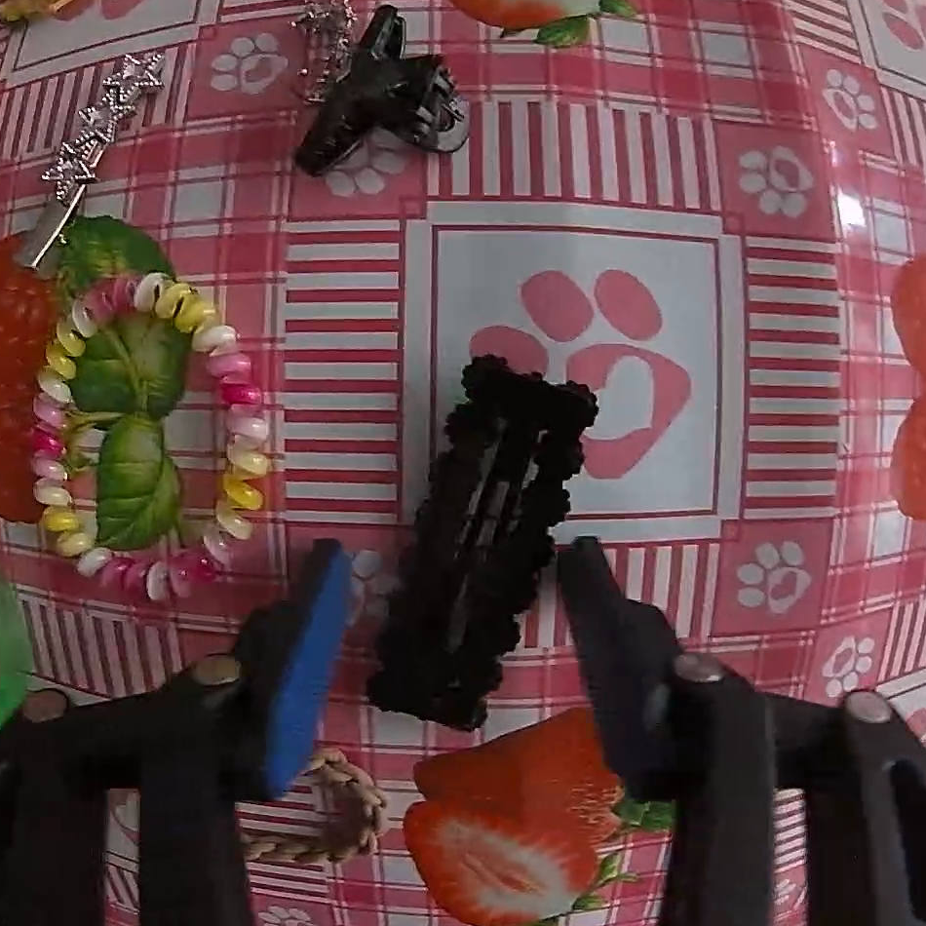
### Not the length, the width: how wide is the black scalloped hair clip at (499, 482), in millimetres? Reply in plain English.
The black scalloped hair clip at (499, 482) is roughly 28 millimetres across.

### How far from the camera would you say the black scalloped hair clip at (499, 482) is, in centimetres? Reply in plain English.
The distance from the camera to the black scalloped hair clip at (499, 482) is 11.7 centimetres.

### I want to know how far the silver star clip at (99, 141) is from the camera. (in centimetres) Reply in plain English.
The silver star clip at (99, 141) sits 11.6 centimetres from the camera.

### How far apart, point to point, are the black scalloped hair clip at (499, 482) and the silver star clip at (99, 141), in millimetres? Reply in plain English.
The vector from the black scalloped hair clip at (499, 482) to the silver star clip at (99, 141) has a length of 123 millimetres.

